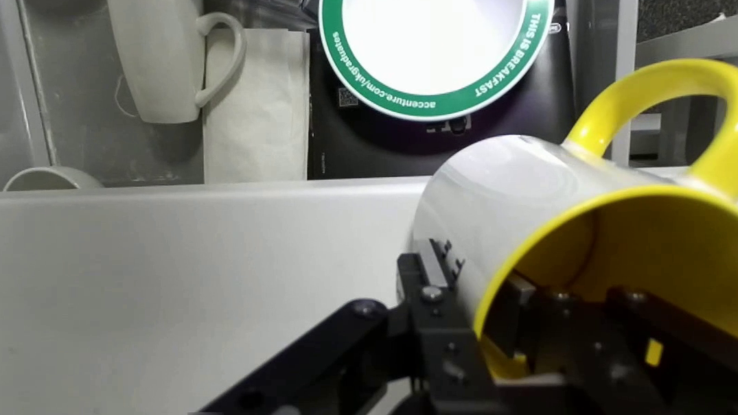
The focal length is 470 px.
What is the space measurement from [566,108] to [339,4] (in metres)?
0.190

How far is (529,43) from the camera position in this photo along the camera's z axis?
32.9 cm

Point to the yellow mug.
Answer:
(508, 182)

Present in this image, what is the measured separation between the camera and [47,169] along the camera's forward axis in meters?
0.404

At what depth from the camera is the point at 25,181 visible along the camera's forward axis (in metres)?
0.413

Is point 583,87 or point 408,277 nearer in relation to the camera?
point 408,277

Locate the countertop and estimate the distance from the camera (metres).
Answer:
(130, 318), 0.258 metres

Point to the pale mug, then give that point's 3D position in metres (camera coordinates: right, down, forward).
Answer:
(154, 57), at (-0.168, -0.118, 0.365)

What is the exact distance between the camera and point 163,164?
447 mm

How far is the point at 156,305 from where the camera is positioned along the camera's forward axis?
10.02 inches

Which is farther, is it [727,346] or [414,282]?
[414,282]

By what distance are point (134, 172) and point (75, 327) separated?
22.3 centimetres

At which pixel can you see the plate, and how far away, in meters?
(420, 101), 0.342 meters

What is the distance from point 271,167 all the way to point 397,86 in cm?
13.9

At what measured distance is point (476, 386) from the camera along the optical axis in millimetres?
84

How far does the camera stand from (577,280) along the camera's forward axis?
0.206 metres

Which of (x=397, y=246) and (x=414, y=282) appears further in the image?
(x=397, y=246)

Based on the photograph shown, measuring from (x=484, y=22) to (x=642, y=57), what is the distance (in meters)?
0.134

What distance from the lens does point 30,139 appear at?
0.449m

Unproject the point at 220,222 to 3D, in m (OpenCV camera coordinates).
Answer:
(-0.077, 0.008, 0.240)

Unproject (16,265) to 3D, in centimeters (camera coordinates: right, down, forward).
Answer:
(-20.0, 3.3, 26.0)
